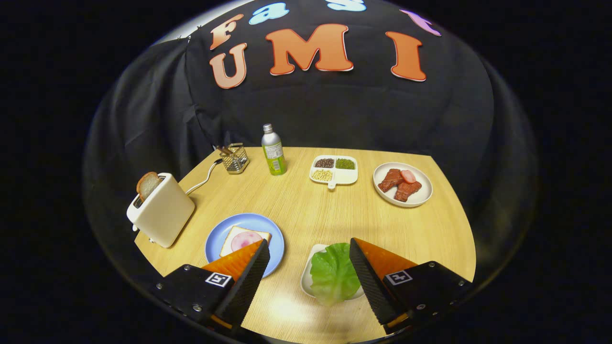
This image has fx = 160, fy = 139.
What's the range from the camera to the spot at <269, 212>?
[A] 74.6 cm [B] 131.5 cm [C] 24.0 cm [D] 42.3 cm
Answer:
D
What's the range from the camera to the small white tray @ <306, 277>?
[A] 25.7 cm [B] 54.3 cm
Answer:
A
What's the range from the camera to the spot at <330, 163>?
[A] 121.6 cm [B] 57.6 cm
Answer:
B
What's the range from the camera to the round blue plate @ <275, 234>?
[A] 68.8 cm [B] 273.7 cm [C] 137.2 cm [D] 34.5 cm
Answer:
D
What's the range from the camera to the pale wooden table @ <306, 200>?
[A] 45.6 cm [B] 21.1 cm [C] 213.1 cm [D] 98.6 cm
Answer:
A
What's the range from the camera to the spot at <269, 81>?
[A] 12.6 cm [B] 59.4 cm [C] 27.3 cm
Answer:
B
